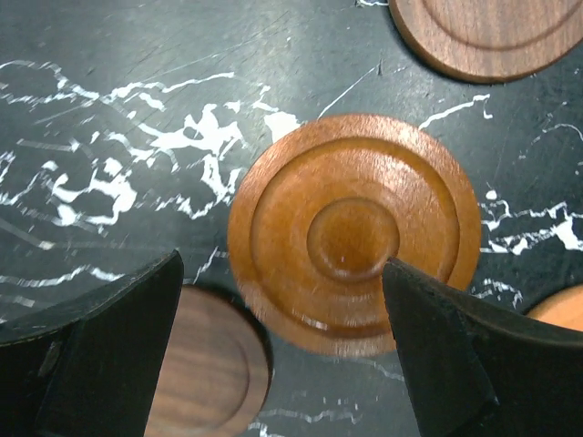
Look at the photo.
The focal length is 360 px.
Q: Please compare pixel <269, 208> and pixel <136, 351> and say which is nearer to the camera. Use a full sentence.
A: Of pixel <269, 208> and pixel <136, 351>, nearest the camera position is pixel <136, 351>.
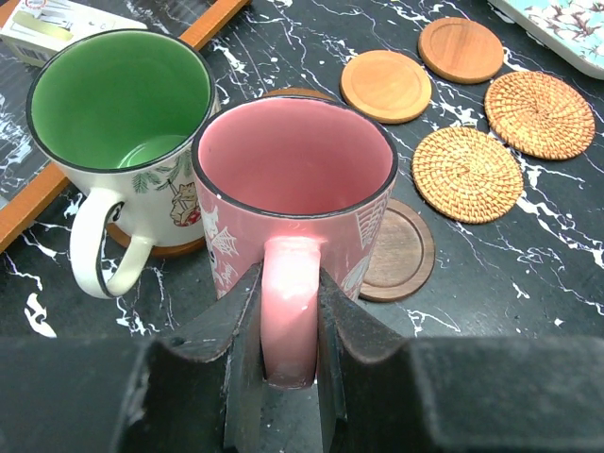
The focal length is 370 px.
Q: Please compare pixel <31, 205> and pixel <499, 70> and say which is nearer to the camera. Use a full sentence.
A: Of pixel <31, 205> and pixel <499, 70>, nearest the camera position is pixel <31, 205>.
